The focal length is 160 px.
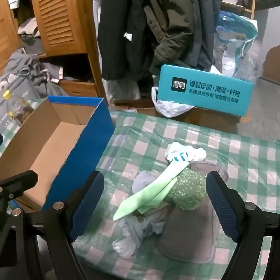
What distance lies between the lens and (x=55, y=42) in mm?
724

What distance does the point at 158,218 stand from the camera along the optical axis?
0.904 feet

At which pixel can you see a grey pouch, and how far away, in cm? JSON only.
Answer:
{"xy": [191, 231], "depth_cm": 25.1}

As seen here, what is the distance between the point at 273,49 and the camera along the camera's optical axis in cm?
91.1

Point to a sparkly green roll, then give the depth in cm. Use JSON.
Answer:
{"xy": [189, 190], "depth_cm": 27.1}

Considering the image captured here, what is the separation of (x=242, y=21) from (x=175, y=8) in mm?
226

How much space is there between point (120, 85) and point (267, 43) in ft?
4.577

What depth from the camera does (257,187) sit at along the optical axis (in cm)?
29.9

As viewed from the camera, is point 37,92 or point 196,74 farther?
point 37,92

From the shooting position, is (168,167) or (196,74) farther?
(196,74)

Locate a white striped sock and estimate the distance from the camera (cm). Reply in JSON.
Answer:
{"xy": [183, 155], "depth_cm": 33.4}

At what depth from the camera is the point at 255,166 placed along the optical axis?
0.328 meters

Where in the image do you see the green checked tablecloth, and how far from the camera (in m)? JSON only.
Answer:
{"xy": [266, 172], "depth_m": 0.311}

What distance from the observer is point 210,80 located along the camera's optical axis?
0.476m

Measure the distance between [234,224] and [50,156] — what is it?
0.474 metres

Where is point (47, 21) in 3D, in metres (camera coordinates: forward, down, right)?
(0.610, -0.663, -0.560)

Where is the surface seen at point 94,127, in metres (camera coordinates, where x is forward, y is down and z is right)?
(0.344, -0.026, -0.101)

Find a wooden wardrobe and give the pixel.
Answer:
(59, 9)

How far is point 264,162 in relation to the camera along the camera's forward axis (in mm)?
324

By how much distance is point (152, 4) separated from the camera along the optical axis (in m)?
0.454

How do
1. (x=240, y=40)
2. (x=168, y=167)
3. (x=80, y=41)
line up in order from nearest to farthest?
(x=168, y=167), (x=240, y=40), (x=80, y=41)

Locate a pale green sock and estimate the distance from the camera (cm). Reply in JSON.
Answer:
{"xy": [147, 198], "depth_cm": 28.0}

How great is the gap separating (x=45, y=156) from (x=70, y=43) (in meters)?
0.645
